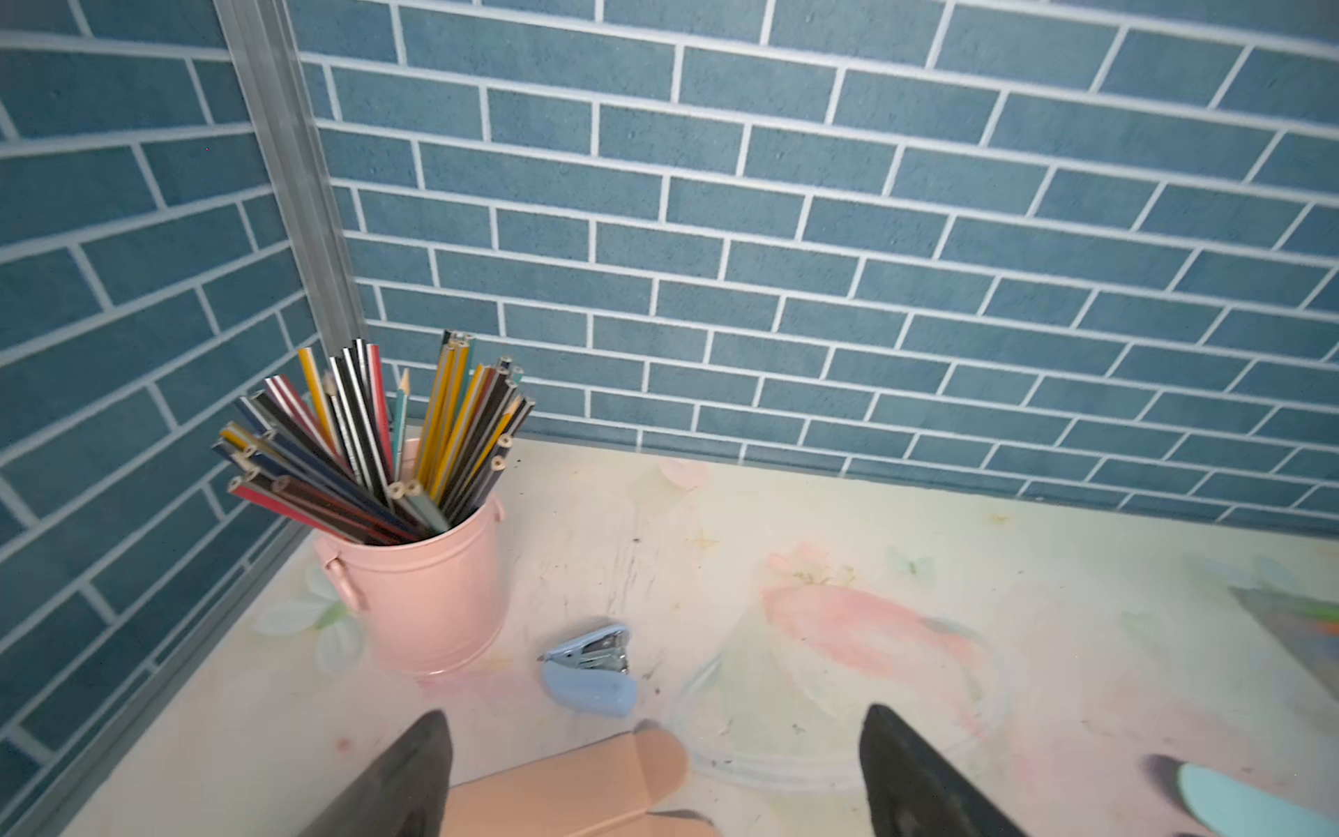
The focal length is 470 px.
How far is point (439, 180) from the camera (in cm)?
42.1
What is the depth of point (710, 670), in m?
0.336
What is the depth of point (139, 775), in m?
0.255
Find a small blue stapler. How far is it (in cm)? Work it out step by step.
Position in the image: (591, 672)
Edge pixels: (540, 681), (627, 669)
Apparent span = √((627 − 540)² + (681 − 669)²) = 88 px
Actual span ≈ 5.6 cm
Depth = focal length × actual span / apparent span = 470 × 5.6 / 88 = 29.9 cm
